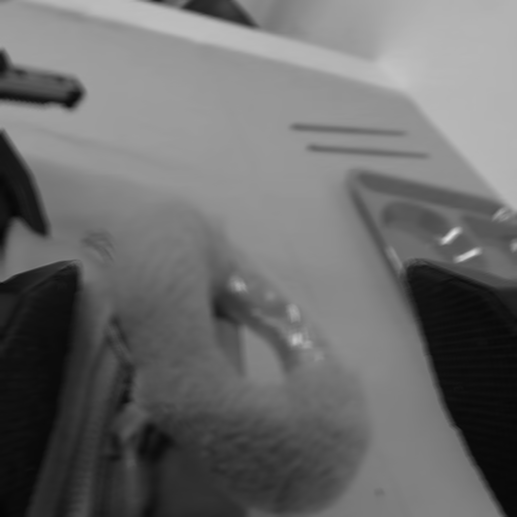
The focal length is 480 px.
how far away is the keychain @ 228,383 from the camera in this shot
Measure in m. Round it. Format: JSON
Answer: {"estimate_m": 0.09}
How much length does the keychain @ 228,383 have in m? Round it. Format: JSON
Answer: {"estimate_m": 0.06}
